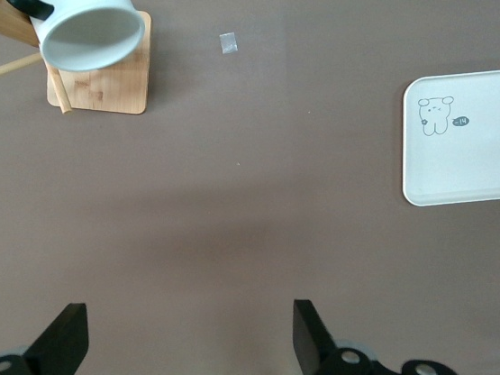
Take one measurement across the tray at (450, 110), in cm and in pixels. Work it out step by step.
True size ≈ 21.9 cm
Opposite edges: (451, 75), (451, 203)
Size in the image = 203 - 75 = 128 px
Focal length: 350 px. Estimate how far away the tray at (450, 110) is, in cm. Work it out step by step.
Depth = focal length · true size / size in the image = 350 · 21.9 / 128 = 59.9 cm
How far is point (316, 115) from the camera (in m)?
0.58
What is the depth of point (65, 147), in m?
0.59
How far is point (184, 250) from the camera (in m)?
0.62
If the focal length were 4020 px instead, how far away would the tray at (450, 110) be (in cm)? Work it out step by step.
Depth = focal length · true size / size in the image = 4020 · 21.9 / 128 = 687.8 cm
